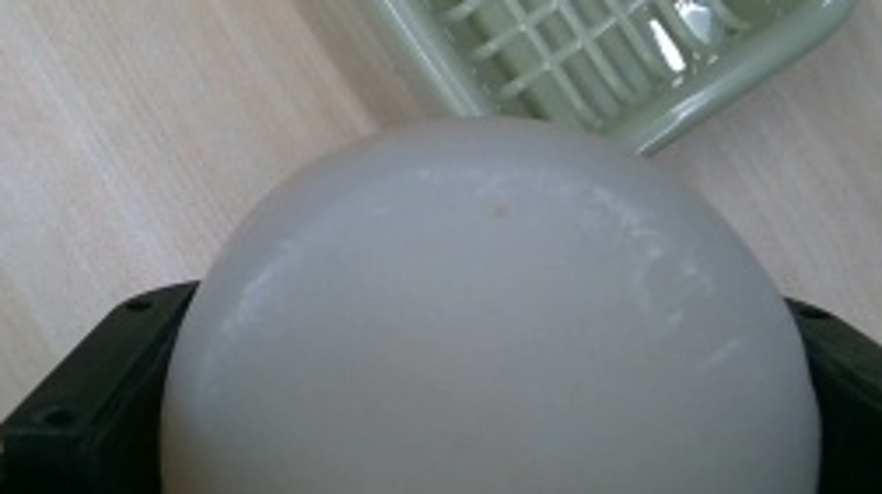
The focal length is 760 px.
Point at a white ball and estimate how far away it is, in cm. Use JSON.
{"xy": [488, 418], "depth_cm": 6.8}
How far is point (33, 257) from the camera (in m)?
0.183
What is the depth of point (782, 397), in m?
0.073
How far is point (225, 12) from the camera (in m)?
0.176
